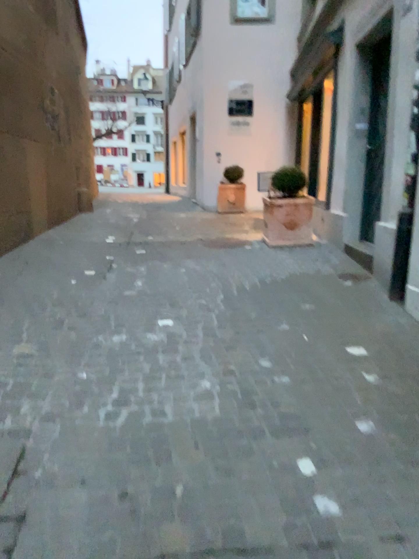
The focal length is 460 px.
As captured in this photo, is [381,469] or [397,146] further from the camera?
[397,146]

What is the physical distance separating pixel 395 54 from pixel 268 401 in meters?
2.87

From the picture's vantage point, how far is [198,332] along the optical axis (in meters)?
3.00

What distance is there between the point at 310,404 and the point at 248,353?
60cm

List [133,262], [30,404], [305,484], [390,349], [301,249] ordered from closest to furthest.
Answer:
[305,484] < [30,404] < [390,349] < [133,262] < [301,249]

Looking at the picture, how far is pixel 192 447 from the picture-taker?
1.86 meters

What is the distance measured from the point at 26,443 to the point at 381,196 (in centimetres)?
326

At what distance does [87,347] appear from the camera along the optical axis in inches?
110

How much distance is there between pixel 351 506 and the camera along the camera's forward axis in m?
1.55

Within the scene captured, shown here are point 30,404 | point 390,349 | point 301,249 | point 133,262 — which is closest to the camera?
point 30,404

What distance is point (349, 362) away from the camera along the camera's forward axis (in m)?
2.58

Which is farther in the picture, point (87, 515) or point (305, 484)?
point (305, 484)

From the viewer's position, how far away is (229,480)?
1.68 m

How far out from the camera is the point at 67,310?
11.0 ft

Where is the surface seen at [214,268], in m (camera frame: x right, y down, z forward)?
(0.05, -0.04, 4.31)

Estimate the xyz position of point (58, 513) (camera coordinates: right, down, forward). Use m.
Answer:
(-0.50, 0.81, 1.55)

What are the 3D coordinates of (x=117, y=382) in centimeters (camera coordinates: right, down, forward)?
(-47, 57, 240)

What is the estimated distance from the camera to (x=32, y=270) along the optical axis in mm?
4258

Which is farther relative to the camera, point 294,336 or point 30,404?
point 294,336

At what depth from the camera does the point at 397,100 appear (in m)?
3.52

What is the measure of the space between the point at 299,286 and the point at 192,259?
4.07 feet

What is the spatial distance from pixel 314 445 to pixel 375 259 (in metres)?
2.35

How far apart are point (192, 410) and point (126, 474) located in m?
0.48
